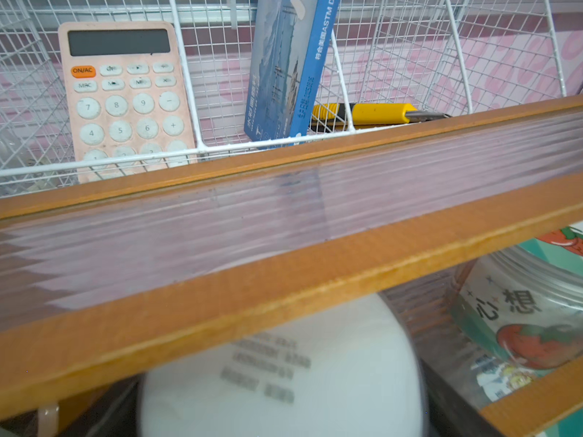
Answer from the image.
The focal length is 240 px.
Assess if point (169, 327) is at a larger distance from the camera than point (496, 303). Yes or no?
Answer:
no
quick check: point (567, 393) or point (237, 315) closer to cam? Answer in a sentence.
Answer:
Between point (567, 393) and point (237, 315), the lens is nearest to point (237, 315).
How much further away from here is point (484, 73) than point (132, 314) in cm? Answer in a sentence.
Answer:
The depth gap between point (132, 314) and the farther point (484, 73) is 31.1 cm.
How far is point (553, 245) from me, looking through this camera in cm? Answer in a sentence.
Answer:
In this image, the depth of point (553, 245) is roughly 15.7 cm.
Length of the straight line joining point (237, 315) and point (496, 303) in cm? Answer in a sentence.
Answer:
A straight line from point (237, 315) to point (496, 303) would be 19.6 cm long.
